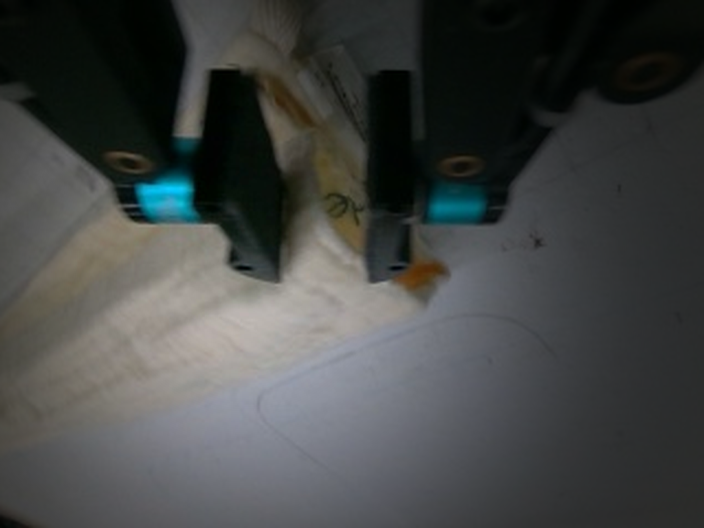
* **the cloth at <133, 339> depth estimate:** 14.8 centimetres
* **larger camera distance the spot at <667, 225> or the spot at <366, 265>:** the spot at <667, 225>
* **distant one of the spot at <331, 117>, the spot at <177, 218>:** the spot at <331, 117>
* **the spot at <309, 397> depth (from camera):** 22.2 centimetres
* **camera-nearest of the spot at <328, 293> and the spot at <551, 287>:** the spot at <328, 293>
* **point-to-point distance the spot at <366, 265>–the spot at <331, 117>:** 3.4 centimetres
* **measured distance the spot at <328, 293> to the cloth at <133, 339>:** 7.3 centimetres
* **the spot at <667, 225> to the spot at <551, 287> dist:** 3.8 centimetres
